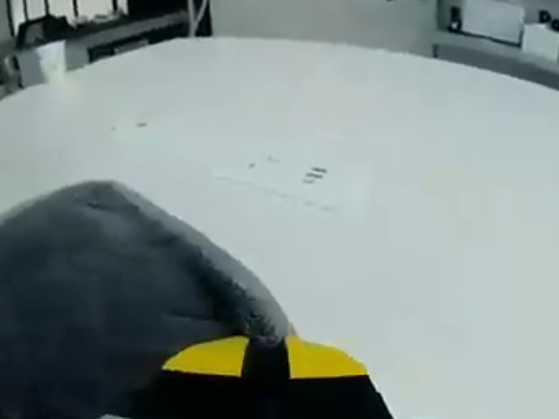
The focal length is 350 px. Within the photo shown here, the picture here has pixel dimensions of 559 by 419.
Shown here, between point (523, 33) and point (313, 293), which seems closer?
point (313, 293)

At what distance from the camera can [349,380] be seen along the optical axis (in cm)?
8.2

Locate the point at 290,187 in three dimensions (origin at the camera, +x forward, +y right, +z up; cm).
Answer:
(24.5, 0.8, 1.6)

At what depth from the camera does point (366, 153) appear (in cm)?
28.8

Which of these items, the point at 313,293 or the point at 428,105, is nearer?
the point at 313,293

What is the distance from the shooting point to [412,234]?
0.661 feet

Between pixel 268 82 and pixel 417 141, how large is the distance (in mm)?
247

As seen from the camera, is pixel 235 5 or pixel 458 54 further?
pixel 235 5

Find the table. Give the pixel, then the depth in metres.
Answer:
[499,215], 0.213 metres

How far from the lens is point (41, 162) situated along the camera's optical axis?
0.935ft

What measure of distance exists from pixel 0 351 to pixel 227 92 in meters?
0.40

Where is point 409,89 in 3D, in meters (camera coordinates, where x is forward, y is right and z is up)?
(0.453, 0.189, 0.169)

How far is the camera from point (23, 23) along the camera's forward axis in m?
2.48

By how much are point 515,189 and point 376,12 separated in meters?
2.31

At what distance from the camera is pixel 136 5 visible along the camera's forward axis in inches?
120.46

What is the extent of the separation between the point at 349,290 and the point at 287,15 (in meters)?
2.60

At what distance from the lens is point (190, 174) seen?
0.858 feet

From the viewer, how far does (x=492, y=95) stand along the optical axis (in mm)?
457
